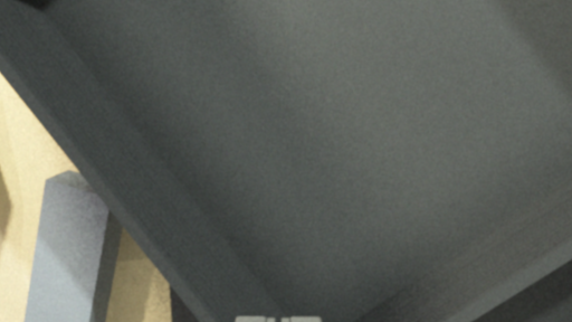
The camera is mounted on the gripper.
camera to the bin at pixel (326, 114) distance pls ~313 millimeters
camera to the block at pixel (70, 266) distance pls ~335 millimeters
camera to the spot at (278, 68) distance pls ~313 millimeters
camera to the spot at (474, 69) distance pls ~296 millimeters
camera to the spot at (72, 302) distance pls ~339 millimeters
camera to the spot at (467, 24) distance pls ~292 millimeters
